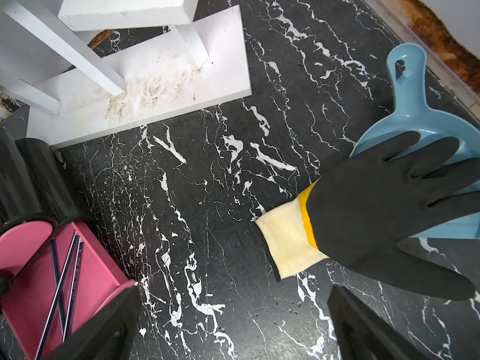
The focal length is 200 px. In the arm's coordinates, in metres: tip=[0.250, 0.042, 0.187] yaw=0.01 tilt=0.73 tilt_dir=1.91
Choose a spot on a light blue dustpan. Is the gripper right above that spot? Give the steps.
Light blue dustpan: pixel (436, 124)
Spot straight below the gripper: (272, 256)
Offset right in the picture: about 0.184 m
Offset up in the picture: about 0.136 m
Picture right, in the arm's axes = (cos(yaw), sin(yaw)) = (cos(0.01), sin(0.01)) = (1.000, 0.010)
Picture up, in the arm's axes = (-sin(yaw), cos(yaw)) = (-0.010, 1.000)
Move = offset right * picture right + offset up * picture up = 0.184 * (1.000, 0.010) + 0.136 * (-0.010, 1.000) = (0.183, 0.138) m
New position = tip + move = (0.250, 0.042) + (0.183, 0.138) = (0.433, 0.180) m
Length of the move = sqrt(0.183^2 + 0.138^2) = 0.229 m
Lined up (within 0.02 m)? 0.229 >= 0.02, so no
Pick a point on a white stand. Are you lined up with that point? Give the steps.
White stand: pixel (170, 89)
Spot straight below the gripper: (272, 256)
Offset right in the picture: about -0.161 m
Offset up in the picture: about 0.244 m
Picture right, in the arm's axes = (cos(yaw), sin(yaw)) = (cos(0.01), sin(0.01)) = (1.000, 0.010)
Picture up, in the arm's axes = (-sin(yaw), cos(yaw)) = (-0.010, 1.000)
Move = offset right * picture right + offset up * picture up = -0.161 * (1.000, 0.010) + 0.244 * (-0.010, 1.000) = (-0.163, 0.242) m
New position = tip + move = (0.250, 0.042) + (-0.163, 0.242) = (0.087, 0.284) m
Length of the move = sqrt((-0.163)^2 + 0.242^2) = 0.292 m
Lined up (within 0.02 m)? 0.292 >= 0.02, so no
